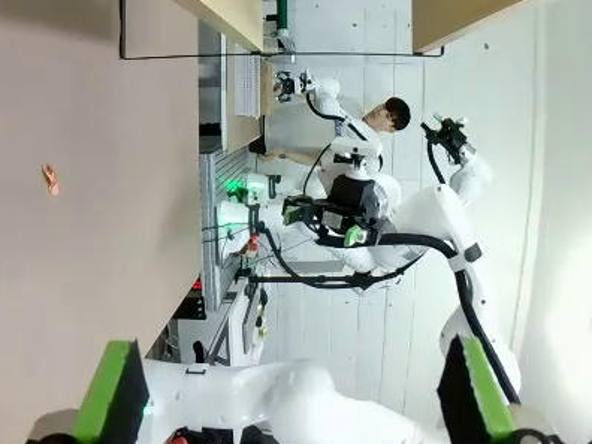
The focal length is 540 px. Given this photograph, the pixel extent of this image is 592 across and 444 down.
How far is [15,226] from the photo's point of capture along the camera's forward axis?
0.368m

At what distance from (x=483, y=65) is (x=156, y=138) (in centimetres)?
314.4

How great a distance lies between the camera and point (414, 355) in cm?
368.6

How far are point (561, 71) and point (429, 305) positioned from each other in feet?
5.838

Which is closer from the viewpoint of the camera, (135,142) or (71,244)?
(71,244)

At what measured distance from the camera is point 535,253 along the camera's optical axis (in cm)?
337.1

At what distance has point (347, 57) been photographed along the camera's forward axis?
11.181ft

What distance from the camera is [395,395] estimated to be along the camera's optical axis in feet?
12.359

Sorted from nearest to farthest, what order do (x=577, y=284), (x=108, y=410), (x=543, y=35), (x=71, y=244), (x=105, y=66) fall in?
(x=108, y=410) → (x=71, y=244) → (x=105, y=66) → (x=577, y=284) → (x=543, y=35)

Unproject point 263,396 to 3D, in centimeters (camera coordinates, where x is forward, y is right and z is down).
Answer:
(89.5, -5.4, 30.1)

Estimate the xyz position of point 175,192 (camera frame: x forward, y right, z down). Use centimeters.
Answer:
(83.3, -18.9, -4.7)

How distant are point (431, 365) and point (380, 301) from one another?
24.83 inches

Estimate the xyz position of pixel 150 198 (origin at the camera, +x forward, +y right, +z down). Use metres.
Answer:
(0.699, -0.194, -0.032)

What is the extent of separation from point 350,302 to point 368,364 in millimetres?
488

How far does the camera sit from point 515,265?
11.634 ft

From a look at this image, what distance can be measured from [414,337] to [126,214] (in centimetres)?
332.3

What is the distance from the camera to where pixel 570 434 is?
261.2cm

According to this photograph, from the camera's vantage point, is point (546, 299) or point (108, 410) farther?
point (546, 299)

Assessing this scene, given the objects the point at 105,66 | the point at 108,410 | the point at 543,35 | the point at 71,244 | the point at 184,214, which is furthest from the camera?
the point at 543,35

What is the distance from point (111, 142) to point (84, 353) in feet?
0.762

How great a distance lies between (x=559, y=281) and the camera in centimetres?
294.7

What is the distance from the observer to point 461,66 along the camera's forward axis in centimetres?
338.1
